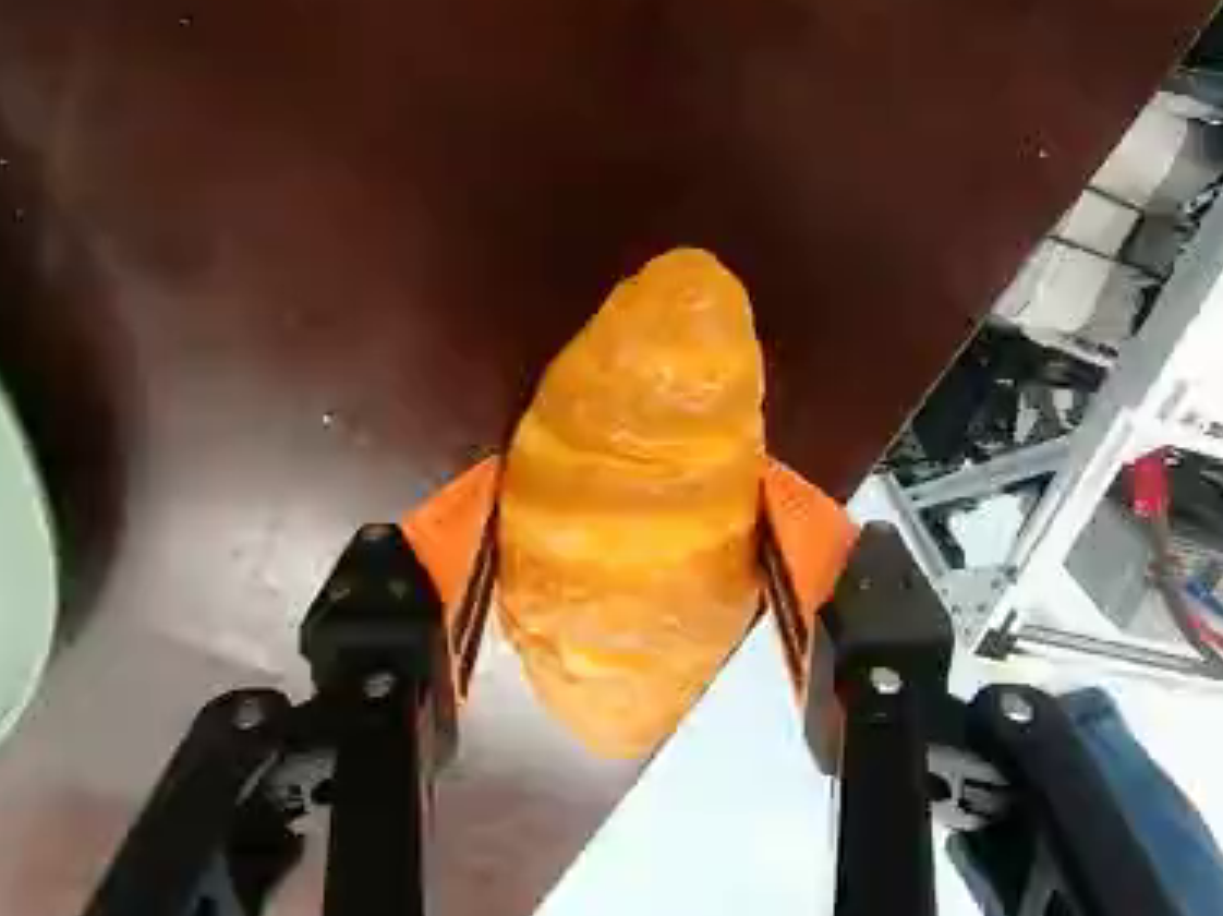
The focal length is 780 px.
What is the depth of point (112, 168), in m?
0.172
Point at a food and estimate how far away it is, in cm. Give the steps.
Pixel: (639, 446)
Endpoints: (502, 494), (757, 507)
Span in pixels = √((757 - 502)² + (507 - 494)²) = 255 px
True span ≈ 5.5 cm
Distance = focal length × true span / span in pixels = 780 × 5.5 / 255 = 16.8 cm
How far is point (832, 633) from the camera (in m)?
0.134
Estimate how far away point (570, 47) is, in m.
0.163
